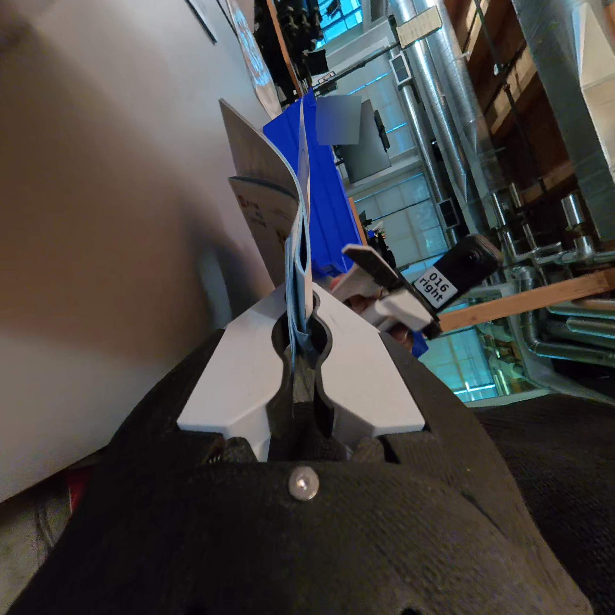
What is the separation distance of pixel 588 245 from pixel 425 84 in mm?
4574

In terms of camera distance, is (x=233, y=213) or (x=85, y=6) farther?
(x=233, y=213)

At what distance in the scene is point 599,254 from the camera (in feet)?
7.944

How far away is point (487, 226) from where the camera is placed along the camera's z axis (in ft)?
15.474

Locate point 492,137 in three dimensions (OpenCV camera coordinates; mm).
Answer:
(2975, -2728, 4142)

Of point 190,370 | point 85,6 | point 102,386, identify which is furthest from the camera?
point 85,6

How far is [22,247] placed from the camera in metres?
0.089

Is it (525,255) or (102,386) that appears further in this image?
(525,255)

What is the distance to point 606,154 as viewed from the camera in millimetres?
1893

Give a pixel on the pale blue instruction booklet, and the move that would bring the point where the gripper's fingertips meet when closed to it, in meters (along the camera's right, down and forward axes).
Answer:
(300, 233), offset (-0.003, -0.012, -0.060)

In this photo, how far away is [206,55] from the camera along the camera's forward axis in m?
0.311

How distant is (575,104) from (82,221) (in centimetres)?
325.2

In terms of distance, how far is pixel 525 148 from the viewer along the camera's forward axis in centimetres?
376.2

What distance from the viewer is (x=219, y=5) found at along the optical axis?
447 millimetres

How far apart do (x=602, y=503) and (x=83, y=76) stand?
0.377 m

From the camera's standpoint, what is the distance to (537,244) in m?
3.788

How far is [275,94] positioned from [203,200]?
0.729 metres

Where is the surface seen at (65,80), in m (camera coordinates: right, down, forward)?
(-0.116, -0.109, 0.124)
